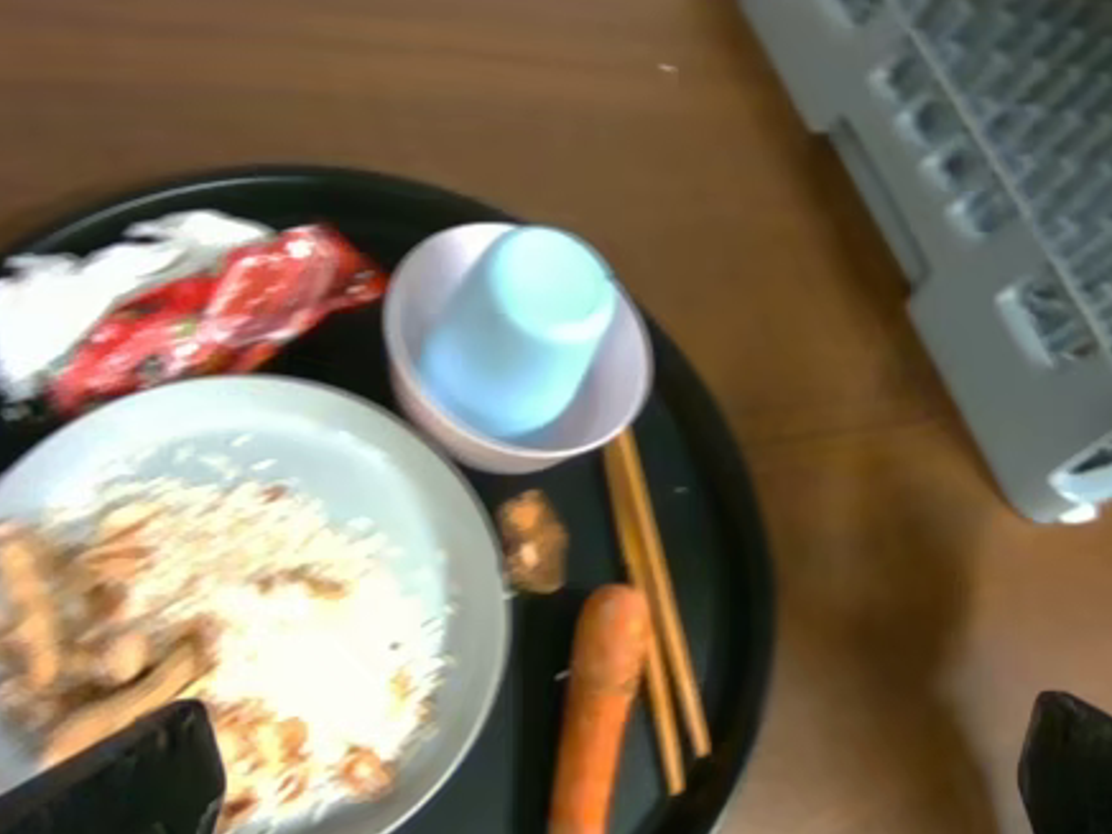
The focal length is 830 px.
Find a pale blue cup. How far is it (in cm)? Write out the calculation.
Location: (513, 335)
Endpoints: (459, 290), (585, 373)
Span in the image = sqrt((585 - 459)^2 + (373 - 290)^2) = 151 px
True span: about 6.2 cm
Depth = focal length * true span / span in the image = 830 * 6.2 / 151 = 34.1 cm
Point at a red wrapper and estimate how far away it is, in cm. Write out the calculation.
Location: (207, 322)
Endpoints: (49, 401), (360, 254)
Span in the image = sqrt((360 - 49)^2 + (401 - 254)^2) = 344 px
True span: about 13.4 cm
Depth = focal length * true span / span in the image = 830 * 13.4 / 344 = 32.3 cm
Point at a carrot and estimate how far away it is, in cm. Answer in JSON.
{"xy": [615, 626], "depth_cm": 34.5}
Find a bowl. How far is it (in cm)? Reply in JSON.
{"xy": [615, 386], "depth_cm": 38.6}
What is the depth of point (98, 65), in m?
0.40
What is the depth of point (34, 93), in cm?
37.4
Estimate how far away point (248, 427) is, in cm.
33.6
